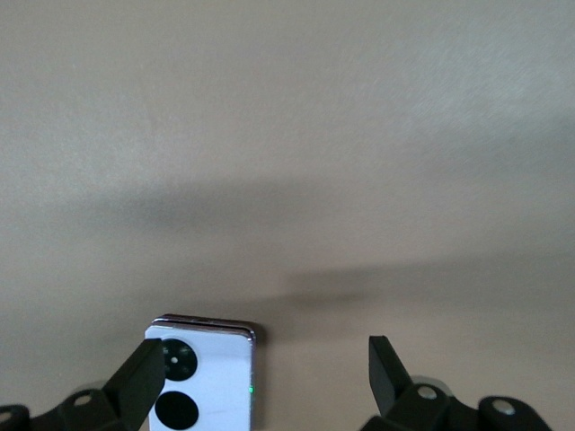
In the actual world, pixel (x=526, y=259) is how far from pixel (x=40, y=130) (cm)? That's roughly 32.4 cm.
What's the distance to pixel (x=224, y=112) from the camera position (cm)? Maybe 21.7 cm.
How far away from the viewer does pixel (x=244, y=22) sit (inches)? About 8.1 in.
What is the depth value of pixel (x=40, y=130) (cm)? The depth is 23.0 cm.
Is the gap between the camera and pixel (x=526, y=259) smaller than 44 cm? Yes
